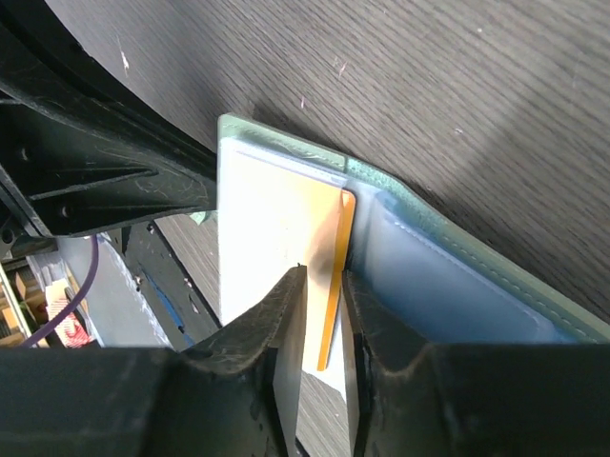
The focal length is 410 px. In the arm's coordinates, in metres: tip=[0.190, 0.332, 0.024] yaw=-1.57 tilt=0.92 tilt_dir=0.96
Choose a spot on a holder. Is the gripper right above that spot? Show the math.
Holder: pixel (456, 276)
Spot straight below the gripper: (321, 276)
Gap right in the picture: about 0.050 m
Gap up in the picture: about 0.019 m
Picture right, in the arm's axes = (cos(yaw), sin(yaw)) = (cos(-1.57), sin(-1.57)) = (0.001, -1.000)
Picture up, in the arm's axes = (-sin(yaw), cos(yaw)) = (1.000, 0.001)
Move = gap right * picture right + gap up * picture up = 0.050 * (0.001, -1.000) + 0.019 * (1.000, 0.001) = (0.019, -0.050) m
Goal = tip + move = (0.190, 0.332) + (0.019, -0.050) = (0.209, 0.282) m
Distance to move = sqrt(0.019^2 + (-0.050)^2) = 0.053 m
Lined up (within 0.02 m)? 0.053 >= 0.02, so no
